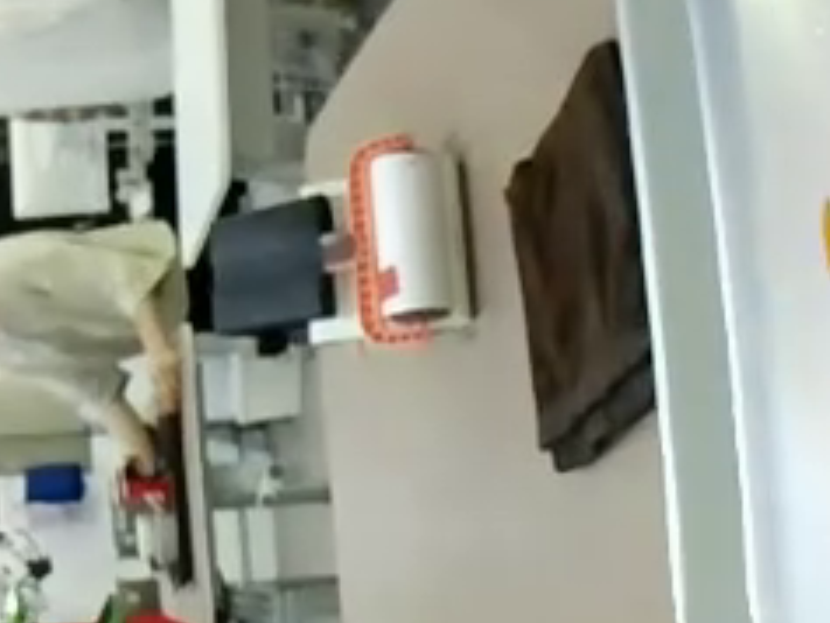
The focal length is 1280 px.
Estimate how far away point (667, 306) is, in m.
0.498
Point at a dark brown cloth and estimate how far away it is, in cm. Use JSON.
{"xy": [572, 211], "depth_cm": 62.9}
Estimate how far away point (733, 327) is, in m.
0.490
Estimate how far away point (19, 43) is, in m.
3.810
